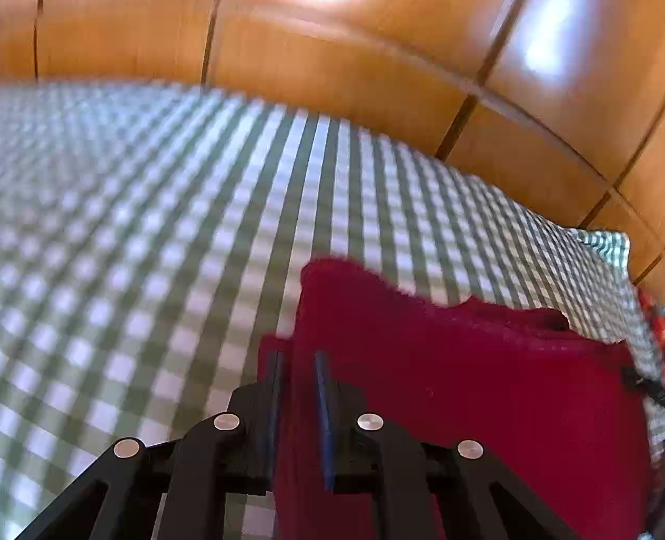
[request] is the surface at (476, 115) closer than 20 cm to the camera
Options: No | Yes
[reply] No
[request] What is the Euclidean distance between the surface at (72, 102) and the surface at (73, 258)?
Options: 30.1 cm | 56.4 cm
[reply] 30.1 cm
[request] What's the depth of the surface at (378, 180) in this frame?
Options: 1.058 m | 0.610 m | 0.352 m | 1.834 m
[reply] 0.352 m
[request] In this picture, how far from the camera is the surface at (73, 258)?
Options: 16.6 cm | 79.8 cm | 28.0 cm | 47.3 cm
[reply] 16.6 cm
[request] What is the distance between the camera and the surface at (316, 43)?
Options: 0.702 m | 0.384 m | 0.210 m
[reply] 0.384 m
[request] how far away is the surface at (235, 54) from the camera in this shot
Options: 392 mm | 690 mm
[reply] 392 mm
